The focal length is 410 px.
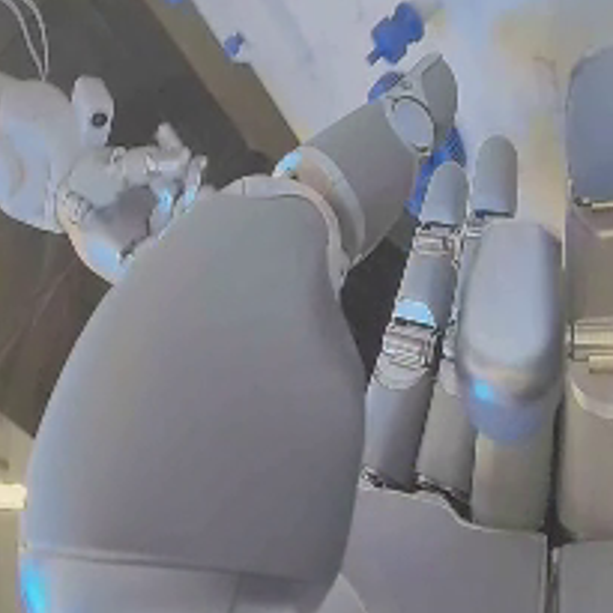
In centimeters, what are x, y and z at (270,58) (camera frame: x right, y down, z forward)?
(-2.9, -15.3, 29.1)

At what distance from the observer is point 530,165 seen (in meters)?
0.147

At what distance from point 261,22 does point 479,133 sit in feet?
0.531

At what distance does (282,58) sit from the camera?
27.9 centimetres

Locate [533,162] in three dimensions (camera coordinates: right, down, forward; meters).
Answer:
(0.092, -0.045, 0.144)

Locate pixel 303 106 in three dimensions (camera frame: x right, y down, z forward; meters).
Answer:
(-0.003, -0.134, 0.324)

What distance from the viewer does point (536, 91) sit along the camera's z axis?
0.117 meters

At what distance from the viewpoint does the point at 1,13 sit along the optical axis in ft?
2.755

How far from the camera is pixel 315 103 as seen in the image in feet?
0.974

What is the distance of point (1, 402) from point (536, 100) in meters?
1.750

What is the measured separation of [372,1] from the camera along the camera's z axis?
15.5 centimetres

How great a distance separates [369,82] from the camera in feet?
0.690

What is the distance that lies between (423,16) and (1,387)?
5.514 ft

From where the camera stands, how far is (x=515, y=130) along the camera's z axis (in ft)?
0.458

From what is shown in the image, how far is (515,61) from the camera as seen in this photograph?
115mm
